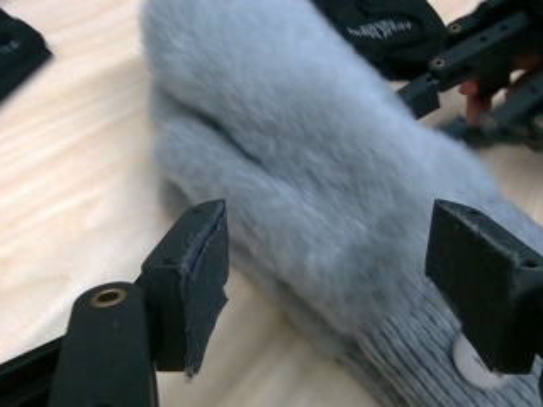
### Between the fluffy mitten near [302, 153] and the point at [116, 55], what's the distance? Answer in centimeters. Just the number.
14.9

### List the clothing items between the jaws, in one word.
Mitten

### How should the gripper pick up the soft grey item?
Squeeze it gently across the middle.

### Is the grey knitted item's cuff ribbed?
Yes, it's ribbed.

